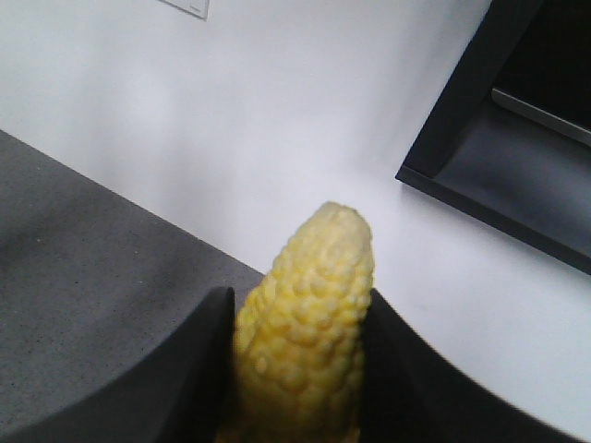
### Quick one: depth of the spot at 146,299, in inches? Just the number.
25.4

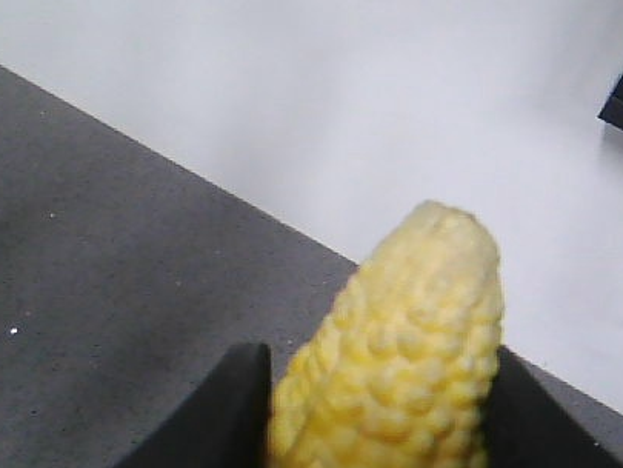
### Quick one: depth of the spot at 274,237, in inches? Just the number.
32.0

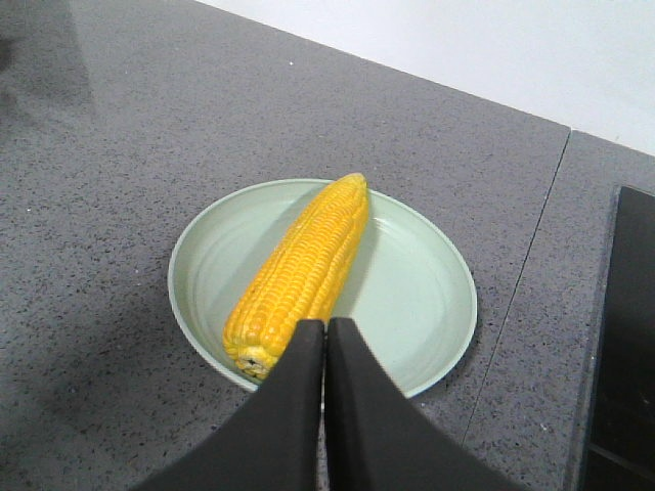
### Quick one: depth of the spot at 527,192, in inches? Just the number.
17.9

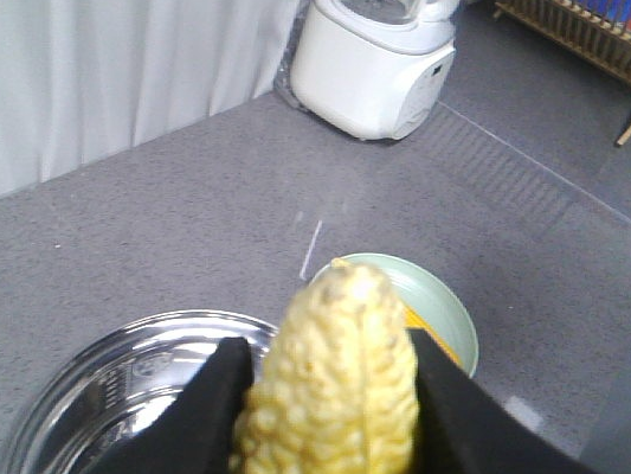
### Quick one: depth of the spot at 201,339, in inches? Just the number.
17.6

